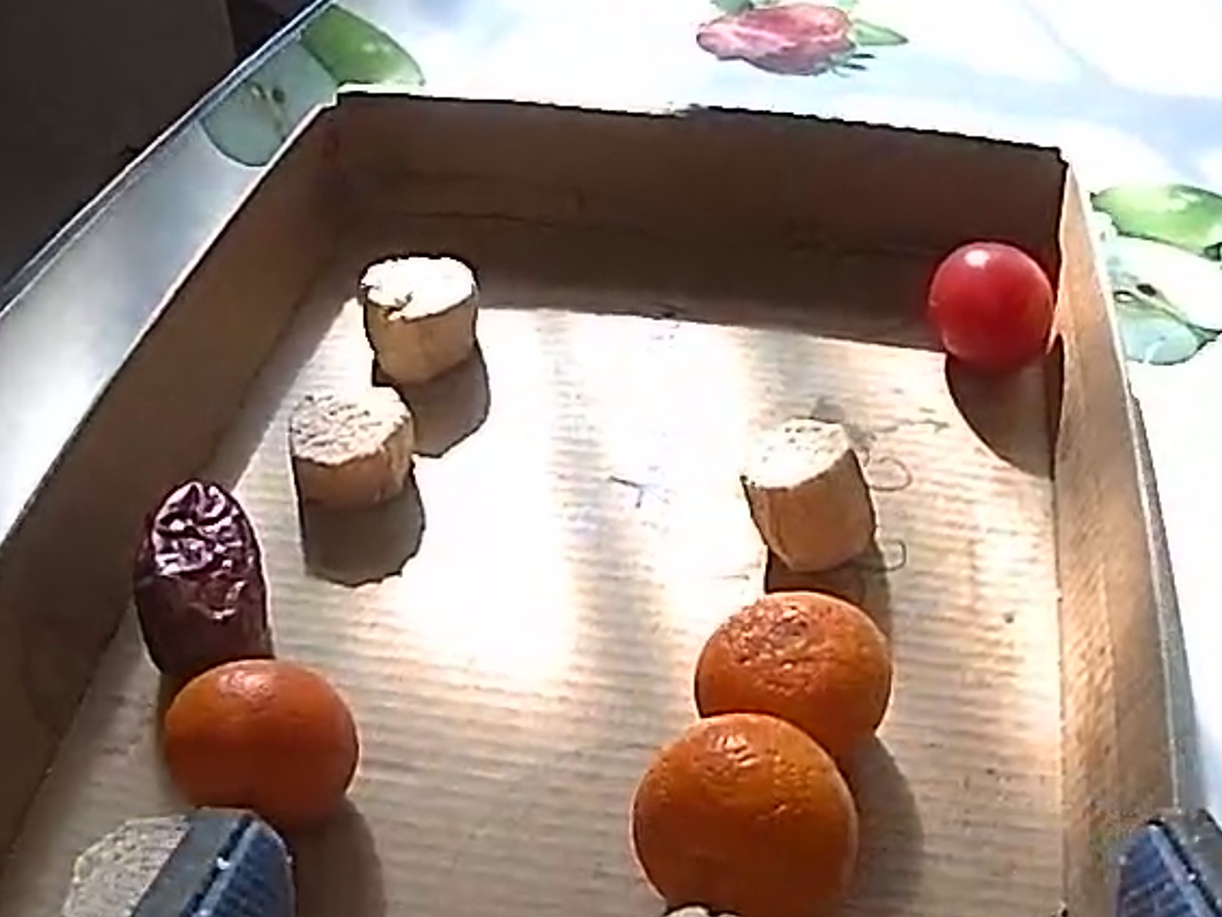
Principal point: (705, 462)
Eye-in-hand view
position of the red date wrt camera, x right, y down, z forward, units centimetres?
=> [-9.5, 2.0, 23.9]
